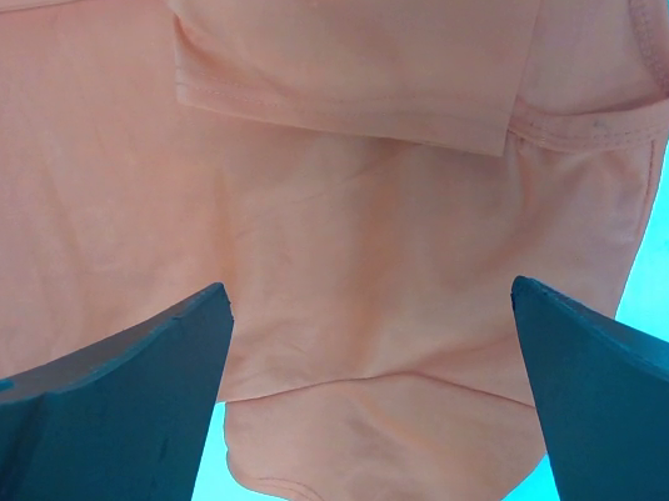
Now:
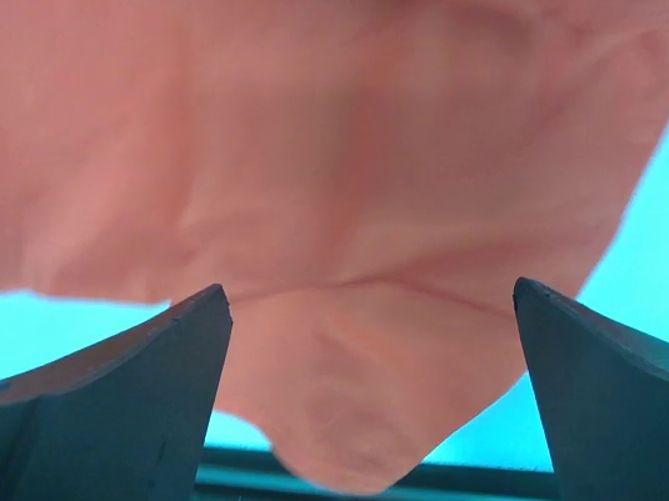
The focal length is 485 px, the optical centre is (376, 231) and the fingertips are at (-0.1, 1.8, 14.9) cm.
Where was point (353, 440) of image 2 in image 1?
out of view
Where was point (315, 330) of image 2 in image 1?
[351, 419]
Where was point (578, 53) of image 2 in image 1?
[550, 170]
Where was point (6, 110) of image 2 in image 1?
[92, 246]
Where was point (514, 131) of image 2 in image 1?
[504, 241]
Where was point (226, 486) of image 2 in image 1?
out of view
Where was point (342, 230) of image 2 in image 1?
[365, 331]
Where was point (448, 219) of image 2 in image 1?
[456, 319]
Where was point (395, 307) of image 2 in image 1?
[420, 398]
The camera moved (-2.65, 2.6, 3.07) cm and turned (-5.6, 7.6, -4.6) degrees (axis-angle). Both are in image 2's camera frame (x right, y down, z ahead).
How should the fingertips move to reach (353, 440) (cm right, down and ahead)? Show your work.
Same point in image 1: out of view, so can't triangulate
Depth ≈ 26.1 cm
Right of the camera ≈ -1.2 cm
Down from the camera ≈ 11.4 cm
From the fingertips = (right, down, depth) - fingertips = (-1.2, 11.4, 26.1) - (-0.1, 1.8, 14.9) = (-1.1, 9.6, 11.2) cm
Would closing now pinch that exact spot? no
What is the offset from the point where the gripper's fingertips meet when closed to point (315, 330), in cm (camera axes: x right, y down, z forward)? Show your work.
Same point in image 1: (351, 419)
Lens distortion: small
Without the rotation = (351, 419) rotated by (5.6, -7.6, 4.6) degrees = (275, 364)
Disparity in x = 275 - 315 = -40 px
Pixels from centre = 275 - 376 = -101 px
Depth = (focal length * move right - pixels from centre * move ahead) / disparity = (485 * (-2.65) - (-101) * 3.07) / (-40) = (-1285.25 - (-310.07)) / (-40) = -975.18 / (-40) = 24.4 cm
Right of the camera = (x - centre x) * depth / focal length = (315 - 376) * 24.4 / 485 = -3.1 cm
Down from the camera = (y - centre y) * depth / focal length = (330 - 231) * 24.4 / 485 = 5.0 cm
From the fingertips = (right, down, depth) - fingertips = (-3.1, 5.0, 24.4) - (-0.1, 1.8, 14.9) = (-3.0, 3.2, 9.5) cm
Would closing now pinch that exact spot? no
